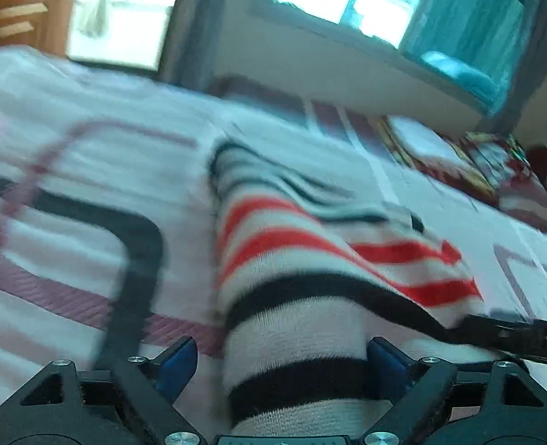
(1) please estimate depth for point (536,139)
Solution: About 181.7 cm
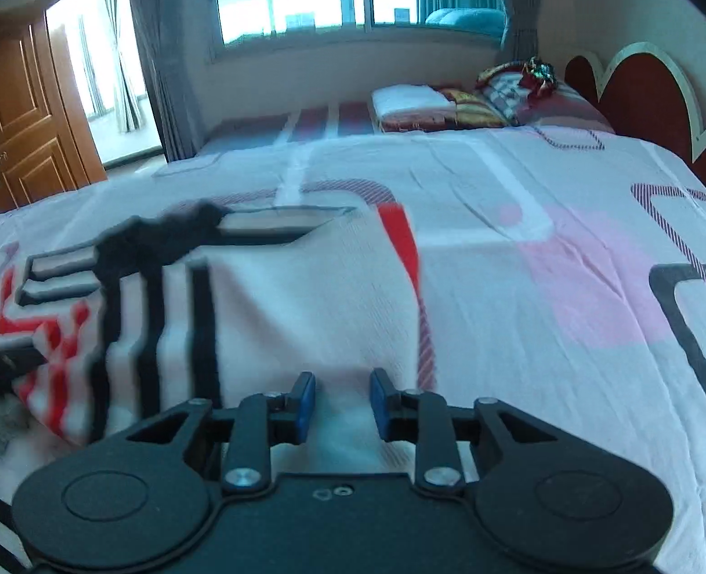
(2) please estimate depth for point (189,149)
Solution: About 158.8 cm
